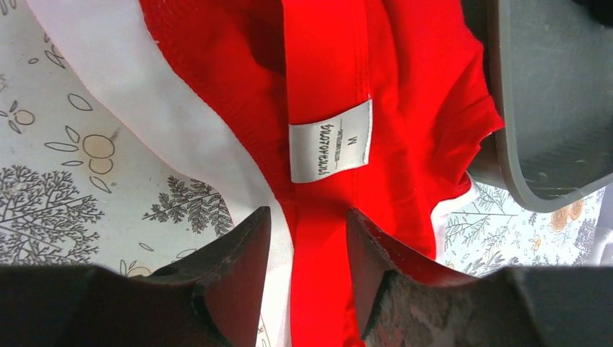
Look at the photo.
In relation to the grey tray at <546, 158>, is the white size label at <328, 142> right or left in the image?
left
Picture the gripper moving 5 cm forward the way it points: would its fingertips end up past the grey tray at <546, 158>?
nope
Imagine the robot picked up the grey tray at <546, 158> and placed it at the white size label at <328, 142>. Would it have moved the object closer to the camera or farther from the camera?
closer
